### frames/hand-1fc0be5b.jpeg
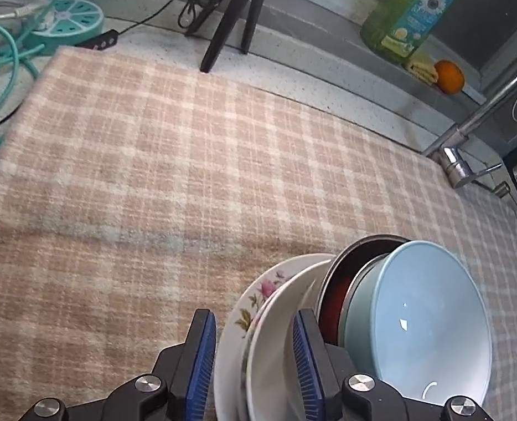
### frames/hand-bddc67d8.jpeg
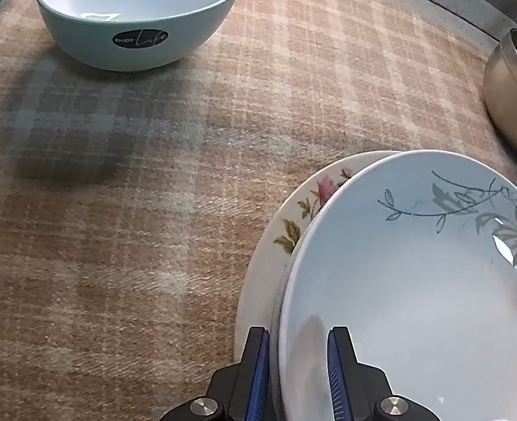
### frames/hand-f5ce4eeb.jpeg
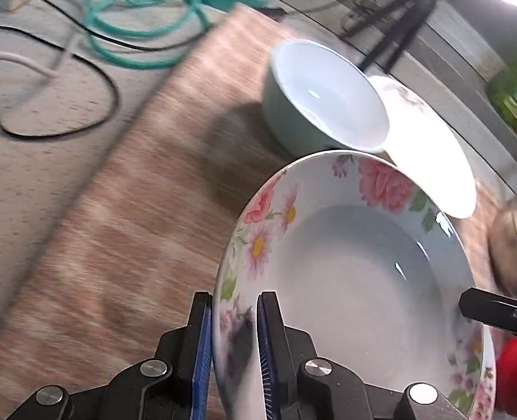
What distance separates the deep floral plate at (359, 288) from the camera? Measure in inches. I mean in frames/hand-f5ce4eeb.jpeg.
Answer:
6.9
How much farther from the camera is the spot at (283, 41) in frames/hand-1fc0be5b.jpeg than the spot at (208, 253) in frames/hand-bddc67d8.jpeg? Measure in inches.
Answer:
13.0
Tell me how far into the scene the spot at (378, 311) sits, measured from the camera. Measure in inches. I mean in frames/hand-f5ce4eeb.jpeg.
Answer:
7.0
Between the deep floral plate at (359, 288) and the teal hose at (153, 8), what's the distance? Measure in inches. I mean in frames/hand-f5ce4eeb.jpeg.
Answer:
14.2
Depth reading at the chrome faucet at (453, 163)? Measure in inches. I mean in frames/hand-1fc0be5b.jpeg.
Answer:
19.1
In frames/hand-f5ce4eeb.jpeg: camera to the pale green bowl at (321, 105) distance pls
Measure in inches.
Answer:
10.9
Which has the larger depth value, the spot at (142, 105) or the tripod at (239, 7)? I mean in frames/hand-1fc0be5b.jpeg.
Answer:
tripod at (239, 7)
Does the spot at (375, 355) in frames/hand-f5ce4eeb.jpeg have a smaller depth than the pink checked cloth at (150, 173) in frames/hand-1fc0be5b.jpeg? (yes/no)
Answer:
Yes.
